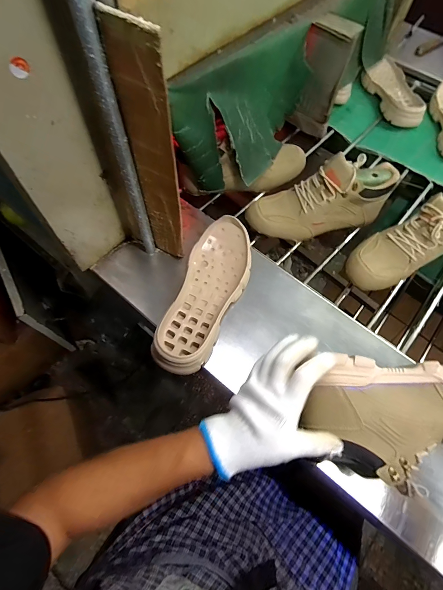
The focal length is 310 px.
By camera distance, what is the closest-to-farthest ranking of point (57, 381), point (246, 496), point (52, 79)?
point (52, 79)
point (246, 496)
point (57, 381)

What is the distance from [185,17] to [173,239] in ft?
0.973

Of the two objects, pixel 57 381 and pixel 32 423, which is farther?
pixel 57 381

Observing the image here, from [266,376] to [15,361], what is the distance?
89.5cm

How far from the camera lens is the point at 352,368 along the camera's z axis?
16.15 inches

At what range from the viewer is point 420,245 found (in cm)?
56.0

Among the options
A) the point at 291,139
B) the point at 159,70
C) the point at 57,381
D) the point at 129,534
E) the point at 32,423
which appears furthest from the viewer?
the point at 57,381

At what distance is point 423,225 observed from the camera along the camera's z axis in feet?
1.820

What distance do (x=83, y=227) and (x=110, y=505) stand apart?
14.90 inches

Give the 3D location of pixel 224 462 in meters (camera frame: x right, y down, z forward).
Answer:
(0.004, 0.192, 0.355)

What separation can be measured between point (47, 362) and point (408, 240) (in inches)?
42.48

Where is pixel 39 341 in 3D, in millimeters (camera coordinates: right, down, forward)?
(-576, 147, 986)

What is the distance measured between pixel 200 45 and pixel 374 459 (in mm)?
614

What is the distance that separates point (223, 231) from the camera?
57.5cm

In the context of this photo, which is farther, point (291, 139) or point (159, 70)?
point (291, 139)

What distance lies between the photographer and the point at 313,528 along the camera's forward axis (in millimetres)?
533

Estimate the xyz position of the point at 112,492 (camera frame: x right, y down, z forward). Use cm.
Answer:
(-12.2, 22.2, 35.0)

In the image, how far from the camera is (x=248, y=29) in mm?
522

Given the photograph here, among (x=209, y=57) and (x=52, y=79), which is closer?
(x=52, y=79)

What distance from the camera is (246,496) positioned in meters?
0.527

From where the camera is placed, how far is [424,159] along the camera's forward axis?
761mm

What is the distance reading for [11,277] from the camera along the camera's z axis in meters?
0.698

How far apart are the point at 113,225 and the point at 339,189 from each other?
1.354 feet
